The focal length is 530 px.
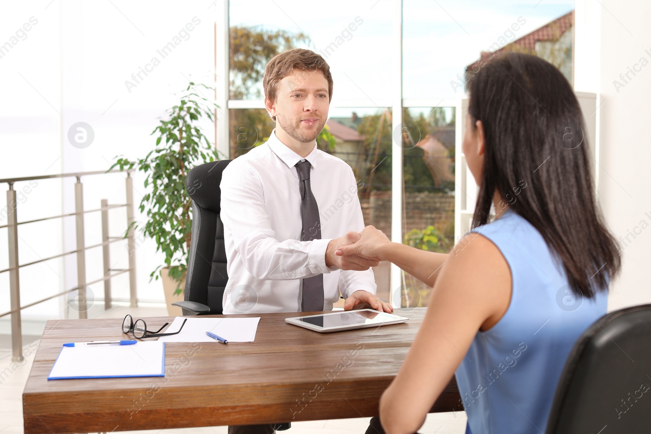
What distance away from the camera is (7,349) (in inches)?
140

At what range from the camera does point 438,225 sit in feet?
14.0

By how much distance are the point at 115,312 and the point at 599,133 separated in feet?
12.9

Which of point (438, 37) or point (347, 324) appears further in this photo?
point (438, 37)

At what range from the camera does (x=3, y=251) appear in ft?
12.2

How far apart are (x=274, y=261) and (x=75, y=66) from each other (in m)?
3.41

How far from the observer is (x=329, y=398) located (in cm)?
103

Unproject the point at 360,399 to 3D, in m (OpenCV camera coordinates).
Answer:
(0.07, 0.36, 1.04)

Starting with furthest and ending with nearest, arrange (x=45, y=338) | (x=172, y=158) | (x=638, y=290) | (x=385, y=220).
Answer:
(x=385, y=220)
(x=172, y=158)
(x=638, y=290)
(x=45, y=338)

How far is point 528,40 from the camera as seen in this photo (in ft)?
13.1

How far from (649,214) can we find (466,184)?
118cm

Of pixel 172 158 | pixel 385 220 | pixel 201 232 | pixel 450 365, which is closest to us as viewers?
pixel 450 365

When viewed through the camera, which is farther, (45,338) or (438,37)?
(438,37)

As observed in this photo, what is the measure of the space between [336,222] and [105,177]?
3.00m

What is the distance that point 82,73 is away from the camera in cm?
427

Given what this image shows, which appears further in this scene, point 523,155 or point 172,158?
point 172,158

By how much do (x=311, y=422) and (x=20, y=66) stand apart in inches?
130

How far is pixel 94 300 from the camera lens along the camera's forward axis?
460 cm

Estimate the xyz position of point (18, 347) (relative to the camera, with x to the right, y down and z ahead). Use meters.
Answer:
(-1.92, 0.81, 3.29)

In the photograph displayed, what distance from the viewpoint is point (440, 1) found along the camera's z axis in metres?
4.10

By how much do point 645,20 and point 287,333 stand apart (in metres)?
3.00

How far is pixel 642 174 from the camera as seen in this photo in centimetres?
313

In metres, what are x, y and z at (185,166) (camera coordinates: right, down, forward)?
(-0.99, -0.36, 3.74)
